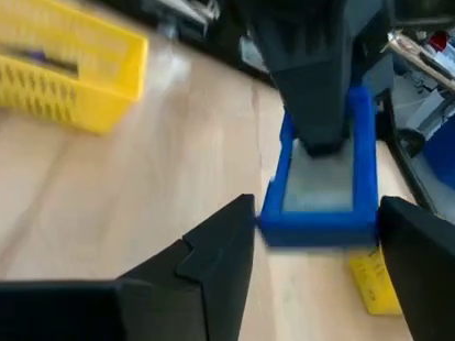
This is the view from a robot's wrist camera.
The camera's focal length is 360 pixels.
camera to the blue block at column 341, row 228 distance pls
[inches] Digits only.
3.7
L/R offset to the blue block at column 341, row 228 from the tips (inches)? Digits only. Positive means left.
-0.2
